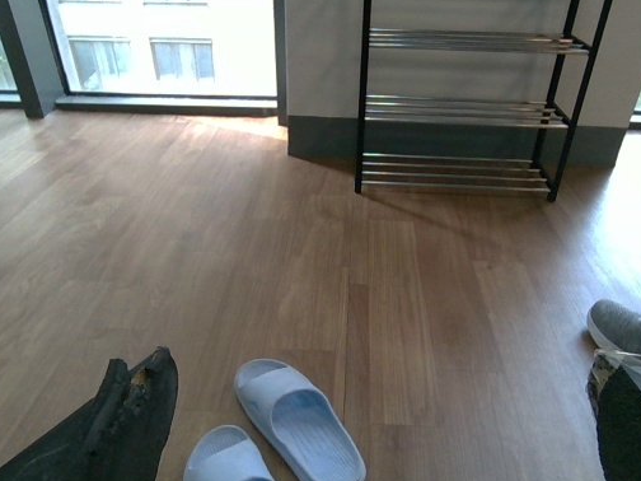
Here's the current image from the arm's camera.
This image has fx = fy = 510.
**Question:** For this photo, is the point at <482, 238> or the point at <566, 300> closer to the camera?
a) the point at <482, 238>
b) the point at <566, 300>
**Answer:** b

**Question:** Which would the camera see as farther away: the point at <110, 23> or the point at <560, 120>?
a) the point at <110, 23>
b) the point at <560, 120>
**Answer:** a

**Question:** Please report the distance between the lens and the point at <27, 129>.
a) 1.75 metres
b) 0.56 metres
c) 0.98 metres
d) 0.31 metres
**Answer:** a

